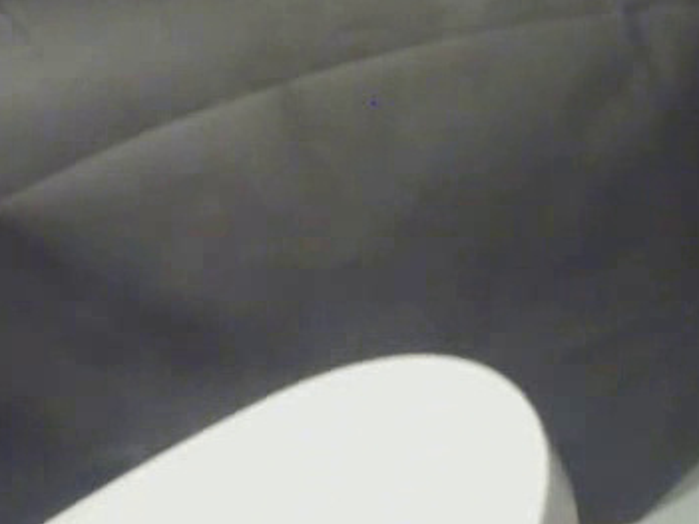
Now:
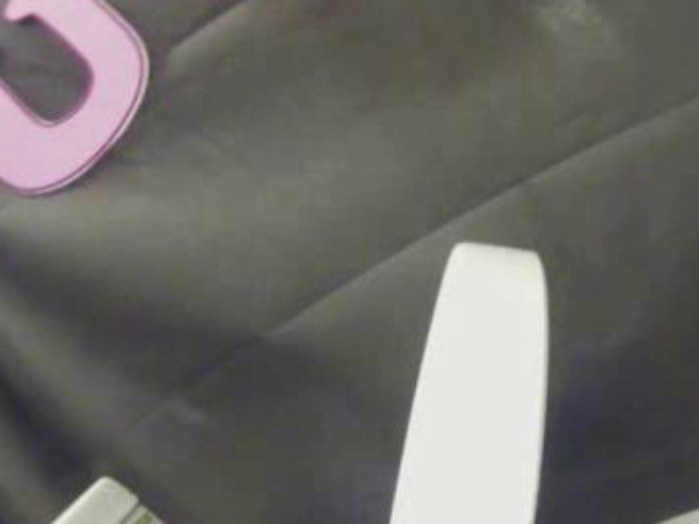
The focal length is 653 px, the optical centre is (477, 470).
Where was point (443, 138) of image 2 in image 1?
[219, 30]
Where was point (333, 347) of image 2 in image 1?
[55, 227]
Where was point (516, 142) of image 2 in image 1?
[289, 43]
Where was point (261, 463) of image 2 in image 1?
out of view
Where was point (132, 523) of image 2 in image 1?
out of view
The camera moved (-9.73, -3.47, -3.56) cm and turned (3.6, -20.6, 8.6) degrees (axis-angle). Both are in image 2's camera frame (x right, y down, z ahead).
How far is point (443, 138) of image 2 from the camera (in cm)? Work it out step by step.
Match in image 1: (219, 30)
Lens distortion: too large to triangulate
Depth ~ 57.5 cm
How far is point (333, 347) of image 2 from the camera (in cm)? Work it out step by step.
Match in image 1: (55, 227)
Lens distortion: too large to triangulate
Depth ~ 69.8 cm
